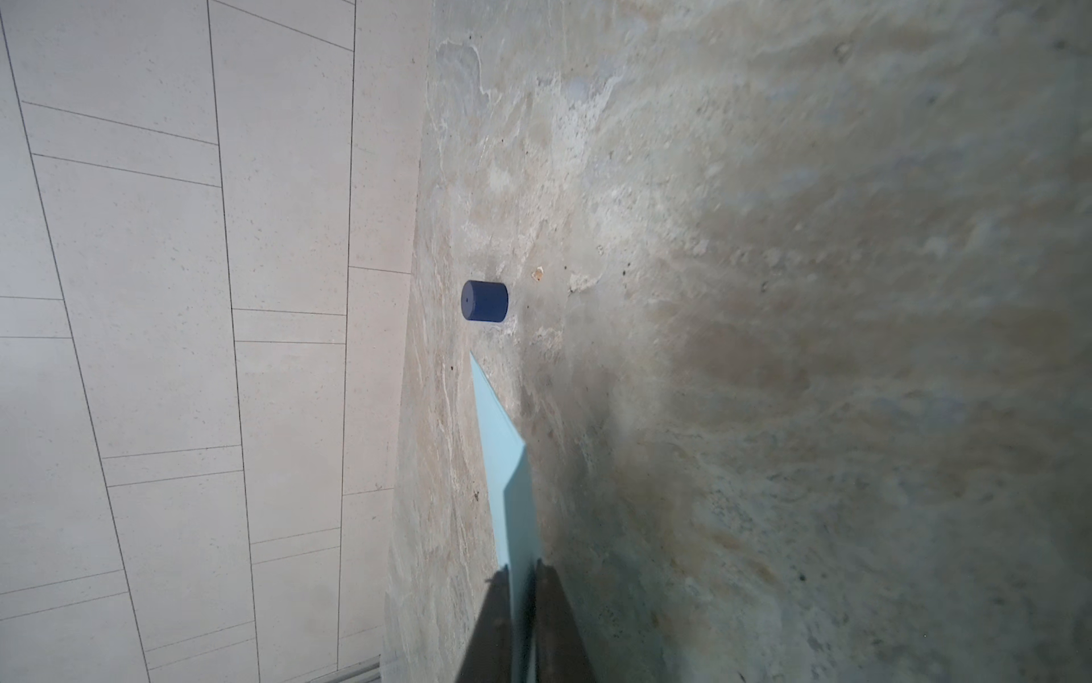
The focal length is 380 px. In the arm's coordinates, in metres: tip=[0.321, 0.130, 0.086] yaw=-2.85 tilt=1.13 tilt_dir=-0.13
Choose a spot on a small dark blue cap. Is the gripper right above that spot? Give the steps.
Small dark blue cap: pixel (483, 295)
Spot straight below the gripper: (716, 519)
Gap right in the image ~ -0.156 m
Gap up in the image ~ 0.081 m
Image right, in the arm's axes = (cos(yaw), sin(yaw)) = (cos(-2.85), sin(-2.85)) = (-0.958, -0.287)
Image up, in the arm's axes = (-sin(yaw), cos(yaw)) = (0.287, -0.958)
Move = gap right * image right + gap up * image up = -0.156 * (-0.958, -0.287) + 0.081 * (0.287, -0.958) = (0.173, -0.033) m
Target = tip + move = (0.321, 0.130) + (0.173, -0.033) = (0.494, 0.097) m
Distance to move = sqrt(0.173**2 + (-0.033)**2) = 0.176 m
Lined up (within 0.02 m)? 0.176 >= 0.02, so no
